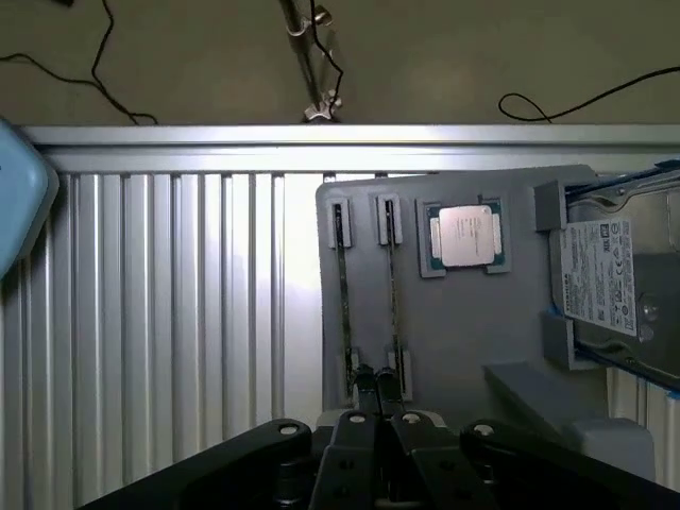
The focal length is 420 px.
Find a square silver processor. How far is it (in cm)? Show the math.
Position in the image: (461, 233)
Endpoints: (432, 238), (493, 234)
Span in pixels = sqrt((493 - 432)^2 + (238 - 234)^2) = 61 px
Physical span: about 4.3 cm
Distance from the camera = focal length * physical span / span in pixels = 420 * 4.3 / 61 = 29.6 cm
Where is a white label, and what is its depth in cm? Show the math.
Position in the image: (598, 276)
Endpoints: (594, 221), (601, 325)
Span in pixels = sqrt((601 - 594)^2 + (325 - 221)^2) = 104 px
Physical span: about 6.0 cm
Distance from the camera = focal length * physical span / span in pixels = 420 * 6.0 / 104 = 24.2 cm
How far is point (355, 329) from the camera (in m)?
0.310
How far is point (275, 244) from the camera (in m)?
0.320
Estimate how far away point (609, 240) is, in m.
0.228
